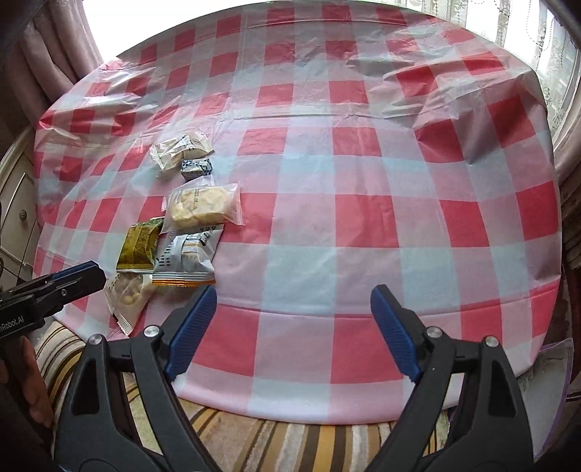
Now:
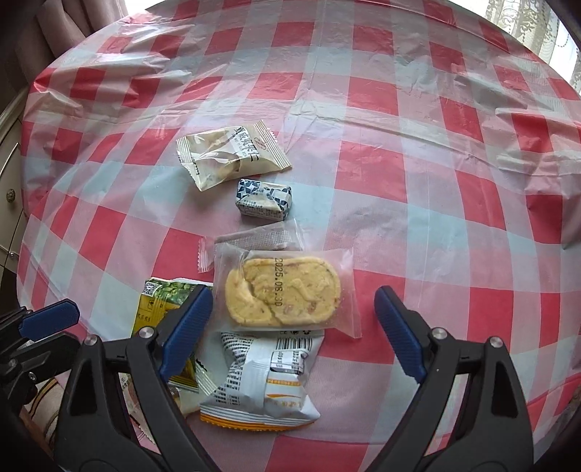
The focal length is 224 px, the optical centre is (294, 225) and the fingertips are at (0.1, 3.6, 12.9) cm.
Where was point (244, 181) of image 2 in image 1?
[185, 161]
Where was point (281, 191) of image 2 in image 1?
[203, 161]
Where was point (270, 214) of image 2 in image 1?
[197, 173]
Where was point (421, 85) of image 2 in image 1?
[314, 77]
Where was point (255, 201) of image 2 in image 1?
[190, 169]
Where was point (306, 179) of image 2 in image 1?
[221, 155]
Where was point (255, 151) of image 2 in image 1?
[191, 145]
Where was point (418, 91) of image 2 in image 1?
[311, 82]
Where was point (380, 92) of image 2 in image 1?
[281, 91]
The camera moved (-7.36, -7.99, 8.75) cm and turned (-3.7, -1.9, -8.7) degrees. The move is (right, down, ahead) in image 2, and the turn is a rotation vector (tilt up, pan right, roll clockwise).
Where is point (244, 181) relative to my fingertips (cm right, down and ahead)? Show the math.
Same point in image 1: (185, 161)
Lens distortion: too large to triangulate
Estimated depth: about 14.4 cm
Right of the camera = (x - centre x) * depth / focal length = (244 - 294) * 14.4 / 224 = -3.2 cm
Down from the camera = (y - centre y) * depth / focal length = (181 - 225) * 14.4 / 224 = -2.8 cm
From the fingertips = (right, down, depth) - fingertips = (-3.2, -2.8, 14.4) - (0.1, 3.6, 12.9) = (-3.3, -6.4, 1.5) cm
Would closing now pinch that exact spot? no
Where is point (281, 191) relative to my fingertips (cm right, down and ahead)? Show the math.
Same point in image 1: (203, 161)
Lens distortion: too large to triangulate
Estimated depth: about 14.1 cm
Right of the camera = (x - centre x) * depth / focal length = (281 - 294) * 14.1 / 224 = -0.8 cm
Down from the camera = (y - centre y) * depth / focal length = (191 - 225) * 14.1 / 224 = -2.1 cm
From the fingertips = (right, down, depth) - fingertips = (-0.8, -2.1, 14.1) - (0.1, 3.6, 12.9) = (-0.9, -5.7, 1.2) cm
Would closing now pinch that exact spot? no
